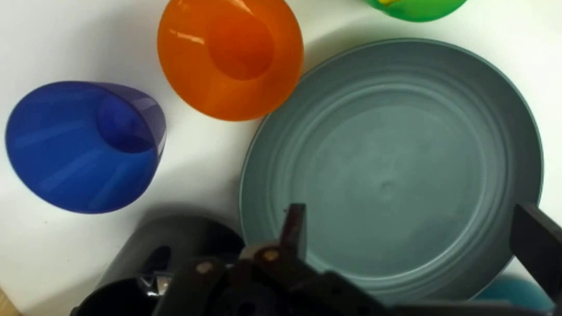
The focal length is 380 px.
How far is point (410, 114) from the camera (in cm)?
32.0
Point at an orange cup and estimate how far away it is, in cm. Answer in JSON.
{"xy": [229, 36], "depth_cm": 27.4}
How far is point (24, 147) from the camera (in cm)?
22.0
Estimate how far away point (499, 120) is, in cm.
32.2
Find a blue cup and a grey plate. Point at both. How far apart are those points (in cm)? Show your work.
Blue cup: at (86, 134), depth ~ 27.6 cm
Grey plate: at (398, 142), depth ~ 32.9 cm
Offset in the image plane ~ 23.5 cm
Depth offset = 32.9 - 27.6 = 5.3 cm
Distance = sqrt(offset in the image plane**2 + depth offset**2) = sqrt(23.5**2 + 5.3**2) = 24.1 cm
